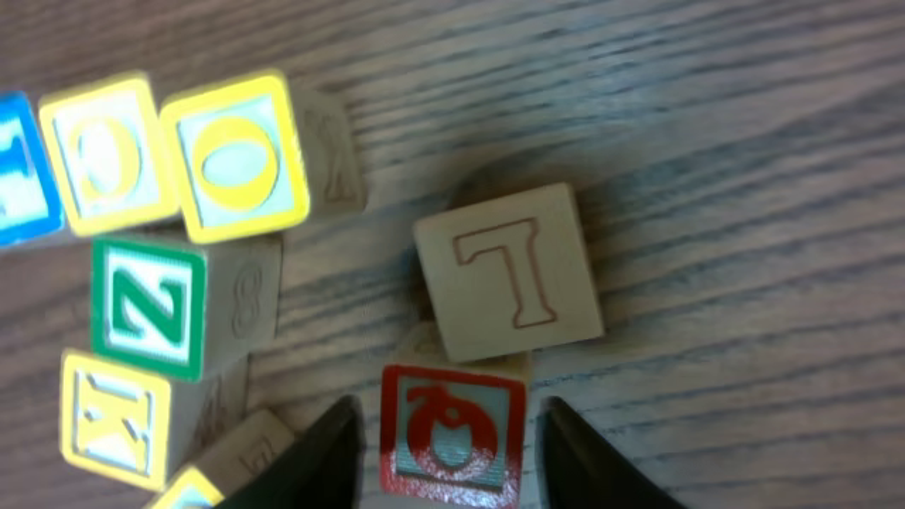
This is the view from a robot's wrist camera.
Input: Suppose the image is rotated so its left edge becomes the top edge. Would the block at <501, 246> be below or above the green-faced cube at <184, 296>?
Output: below
Input: Suppose the wrist-camera picture is spun 180 degrees. Of the yellow cube at <228, 120> or the green-faced cube at <184, 296>, which ends up closer to the image's top?
Output: the green-faced cube
Input: To approach the green-faced cube at <184, 296> from its side facing toward the gripper, should you come in from the right or left, in the camera's view?
Output: right
Input: After rotating the image 180 degrees, would the block at <501, 246> be shown higher than the yellow cube at <228, 120>?
Output: yes
Input: Quick one: tapping the block at <501, 246> to move it nearer the yellow-faced cube at <99, 118>. left or right side, as seen in the image?
Output: right
